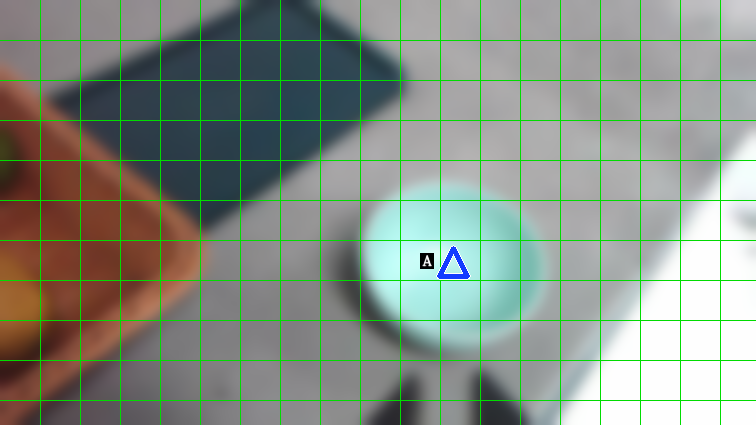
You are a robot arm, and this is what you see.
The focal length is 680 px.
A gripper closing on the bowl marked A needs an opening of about 12 centimetres.
